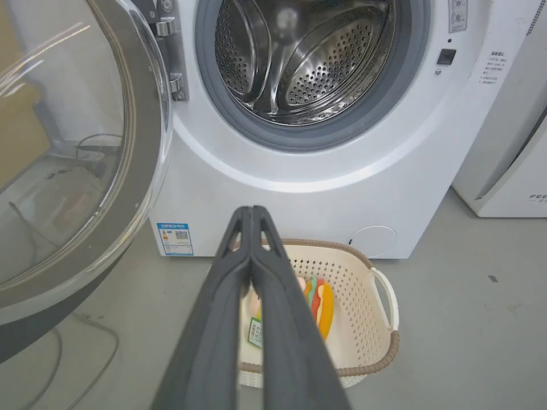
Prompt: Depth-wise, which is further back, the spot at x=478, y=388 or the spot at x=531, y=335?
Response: The spot at x=531, y=335.

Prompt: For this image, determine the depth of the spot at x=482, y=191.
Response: 85.1 cm.

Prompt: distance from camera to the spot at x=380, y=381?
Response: 51.2 cm.

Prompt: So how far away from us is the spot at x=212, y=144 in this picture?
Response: 49.9 cm.

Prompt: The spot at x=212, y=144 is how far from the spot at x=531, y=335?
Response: 77.1 cm.

